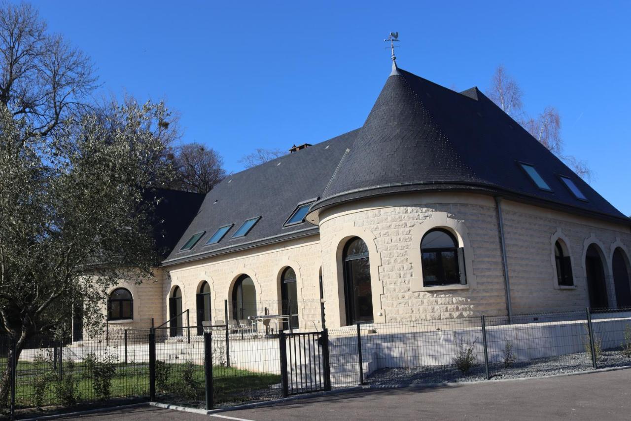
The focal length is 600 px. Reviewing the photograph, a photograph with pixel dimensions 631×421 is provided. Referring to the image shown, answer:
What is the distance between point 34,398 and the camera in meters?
11.4

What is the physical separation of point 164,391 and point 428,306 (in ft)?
21.9

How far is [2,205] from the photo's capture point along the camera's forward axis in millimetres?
10555

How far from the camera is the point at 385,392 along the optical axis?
1088 cm

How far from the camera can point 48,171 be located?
1147cm

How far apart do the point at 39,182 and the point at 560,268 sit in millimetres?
15125

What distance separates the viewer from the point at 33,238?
1091 centimetres

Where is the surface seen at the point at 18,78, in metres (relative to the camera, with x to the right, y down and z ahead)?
(-12.69, -5.62, 25.50)

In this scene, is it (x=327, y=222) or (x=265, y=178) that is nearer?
(x=327, y=222)

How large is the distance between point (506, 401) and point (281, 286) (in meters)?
13.5

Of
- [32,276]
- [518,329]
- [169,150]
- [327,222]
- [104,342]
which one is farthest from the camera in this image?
[169,150]

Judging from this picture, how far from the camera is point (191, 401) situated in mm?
11102

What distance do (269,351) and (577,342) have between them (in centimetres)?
741

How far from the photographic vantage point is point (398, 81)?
746 inches

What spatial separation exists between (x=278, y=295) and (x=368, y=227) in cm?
682

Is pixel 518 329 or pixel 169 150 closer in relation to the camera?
pixel 518 329

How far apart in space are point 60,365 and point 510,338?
9595 millimetres

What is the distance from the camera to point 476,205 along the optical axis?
52.0ft

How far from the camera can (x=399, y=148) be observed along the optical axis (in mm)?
16547

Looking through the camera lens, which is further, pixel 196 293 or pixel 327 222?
pixel 196 293

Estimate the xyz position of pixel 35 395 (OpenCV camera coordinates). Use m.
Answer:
(-5.27, 3.47, 11.23)

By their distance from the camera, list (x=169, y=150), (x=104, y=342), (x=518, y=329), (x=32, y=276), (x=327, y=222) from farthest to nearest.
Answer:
(x=169, y=150) → (x=104, y=342) → (x=327, y=222) → (x=518, y=329) → (x=32, y=276)

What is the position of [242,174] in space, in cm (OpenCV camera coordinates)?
(-372, -180, 3030)
